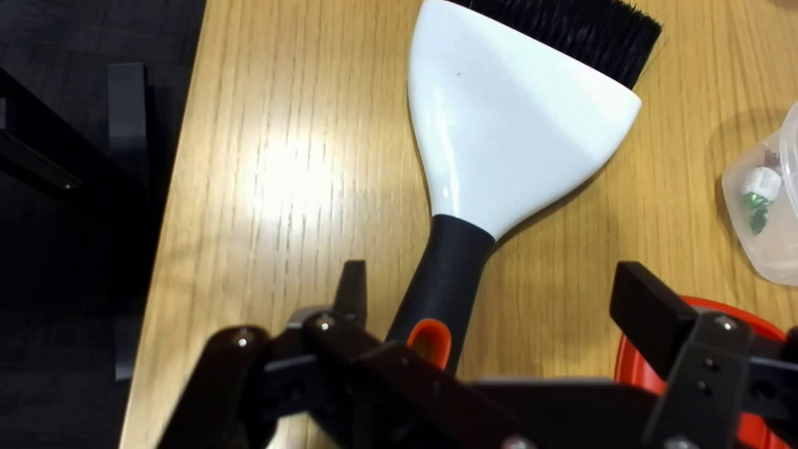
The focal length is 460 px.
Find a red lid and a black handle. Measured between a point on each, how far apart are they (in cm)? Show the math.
Red lid: at (636, 373), depth: about 25.6 cm
Black handle: at (441, 290), depth: about 23.1 cm
Offset across the image: about 12.2 cm
Depth offset = 25.6 - 23.1 = 2.5 cm
Total distance = sqrt(offset across the image^2 + depth offset^2) = sqrt(12.2^2 + 2.5^2) = 12.5 cm
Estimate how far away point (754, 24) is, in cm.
35.0
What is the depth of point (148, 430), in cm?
21.5
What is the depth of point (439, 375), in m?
0.087
